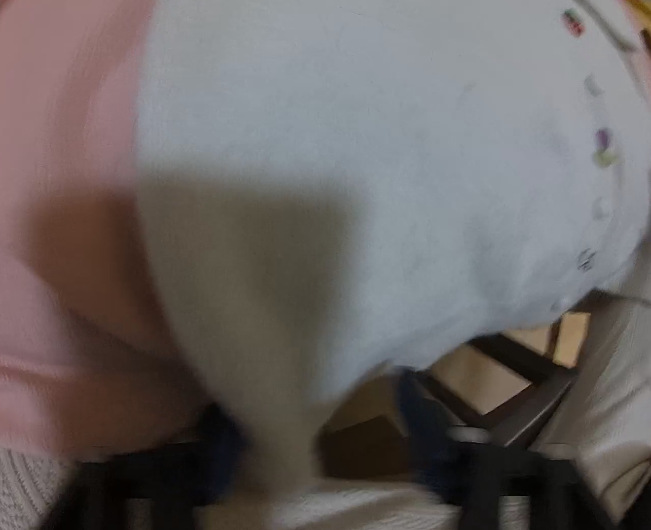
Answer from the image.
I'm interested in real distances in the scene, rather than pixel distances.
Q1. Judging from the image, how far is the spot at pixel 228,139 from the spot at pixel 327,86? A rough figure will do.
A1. The segment joining the spot at pixel 228,139 and the spot at pixel 327,86 has a length of 1in.

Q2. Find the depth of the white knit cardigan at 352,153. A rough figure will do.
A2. The white knit cardigan at 352,153 is at a depth of 3in.

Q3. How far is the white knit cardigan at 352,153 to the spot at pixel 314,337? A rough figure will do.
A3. The Euclidean distance from the white knit cardigan at 352,153 to the spot at pixel 314,337 measures 2in.

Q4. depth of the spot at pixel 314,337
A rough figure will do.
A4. The depth of the spot at pixel 314,337 is 3in.

